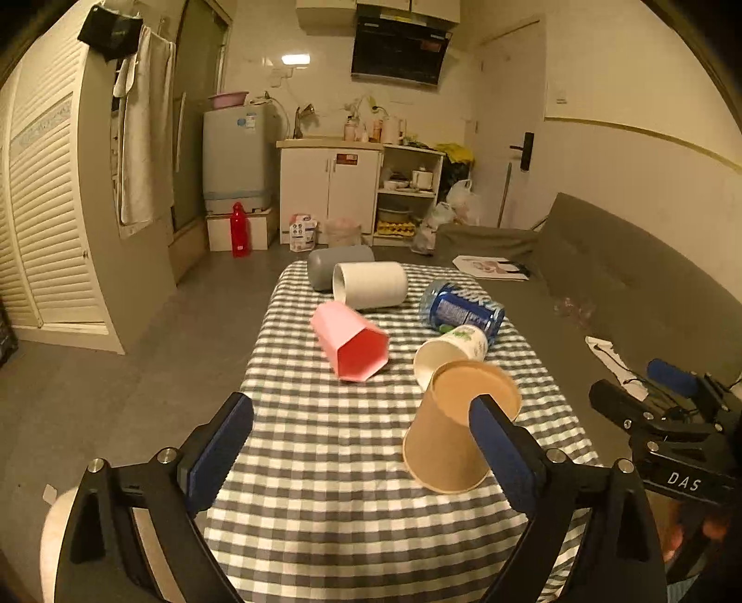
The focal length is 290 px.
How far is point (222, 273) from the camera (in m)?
1.605
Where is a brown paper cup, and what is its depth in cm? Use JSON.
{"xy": [441, 455], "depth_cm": 18.4}
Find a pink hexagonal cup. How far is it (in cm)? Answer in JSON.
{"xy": [356, 348], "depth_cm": 28.6}
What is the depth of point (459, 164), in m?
1.917
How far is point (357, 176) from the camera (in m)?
1.835
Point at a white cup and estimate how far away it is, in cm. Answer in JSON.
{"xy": [464, 342], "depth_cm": 27.3}
